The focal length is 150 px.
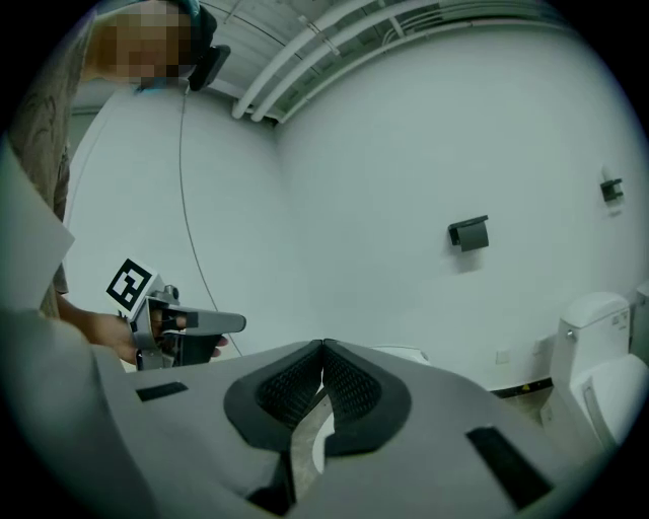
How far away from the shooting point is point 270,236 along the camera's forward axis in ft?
3.567

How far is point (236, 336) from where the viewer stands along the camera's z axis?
748mm

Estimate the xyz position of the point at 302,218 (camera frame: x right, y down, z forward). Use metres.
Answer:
(-0.175, -0.357, 1.212)

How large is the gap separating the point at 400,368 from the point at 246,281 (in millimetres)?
969

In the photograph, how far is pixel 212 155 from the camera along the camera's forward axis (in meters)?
0.812

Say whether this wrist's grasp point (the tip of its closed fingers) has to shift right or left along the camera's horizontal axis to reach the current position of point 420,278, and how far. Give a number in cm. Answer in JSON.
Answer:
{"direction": "right", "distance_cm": 53.0}

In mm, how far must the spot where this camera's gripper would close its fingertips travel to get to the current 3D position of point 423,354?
716

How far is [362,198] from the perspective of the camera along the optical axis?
897 millimetres

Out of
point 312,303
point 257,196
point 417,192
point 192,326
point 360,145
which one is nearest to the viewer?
point 192,326

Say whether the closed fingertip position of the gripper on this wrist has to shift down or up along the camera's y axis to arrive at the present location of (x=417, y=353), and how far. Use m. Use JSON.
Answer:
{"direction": "down", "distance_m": 0.343}

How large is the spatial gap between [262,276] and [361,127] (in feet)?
4.018

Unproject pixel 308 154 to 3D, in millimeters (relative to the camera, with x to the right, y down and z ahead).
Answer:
(-127, -895, 1111)

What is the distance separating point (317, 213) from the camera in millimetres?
1116

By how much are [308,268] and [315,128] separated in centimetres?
119.6

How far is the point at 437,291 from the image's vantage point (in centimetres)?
69.5

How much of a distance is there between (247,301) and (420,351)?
0.956 meters

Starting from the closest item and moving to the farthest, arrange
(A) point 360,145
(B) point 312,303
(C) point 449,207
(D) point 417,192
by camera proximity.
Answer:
1. (C) point 449,207
2. (D) point 417,192
3. (A) point 360,145
4. (B) point 312,303

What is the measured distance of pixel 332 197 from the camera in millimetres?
1030

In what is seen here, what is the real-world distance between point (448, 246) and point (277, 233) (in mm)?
1122

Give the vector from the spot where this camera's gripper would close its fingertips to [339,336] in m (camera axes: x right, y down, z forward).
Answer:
(0.124, 0.519, 1.002)

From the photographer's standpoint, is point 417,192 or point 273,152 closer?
point 417,192

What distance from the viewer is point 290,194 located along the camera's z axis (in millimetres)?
1277

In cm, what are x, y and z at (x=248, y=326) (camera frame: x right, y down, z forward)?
(-44.9, 38.8, 81.9)

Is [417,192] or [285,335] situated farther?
[285,335]

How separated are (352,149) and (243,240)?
95.1 centimetres

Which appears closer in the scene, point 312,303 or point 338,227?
point 338,227

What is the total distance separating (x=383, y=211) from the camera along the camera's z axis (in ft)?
2.724
